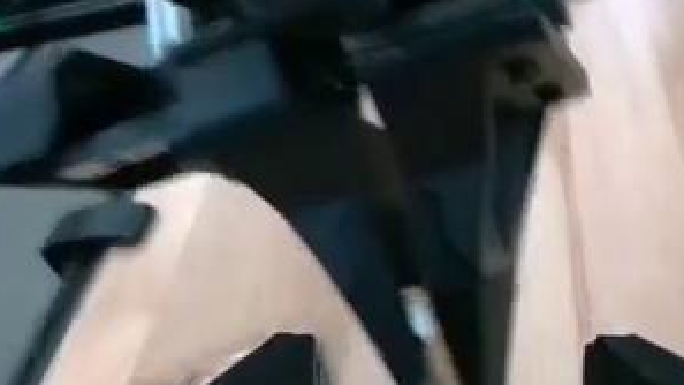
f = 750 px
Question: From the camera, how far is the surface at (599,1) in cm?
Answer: 42.5

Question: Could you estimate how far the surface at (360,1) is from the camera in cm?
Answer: 12.2

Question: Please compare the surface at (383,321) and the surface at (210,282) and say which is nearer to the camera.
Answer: surface at (383,321)

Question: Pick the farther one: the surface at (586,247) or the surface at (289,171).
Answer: surface at (586,247)

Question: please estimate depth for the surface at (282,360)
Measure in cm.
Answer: 9.0

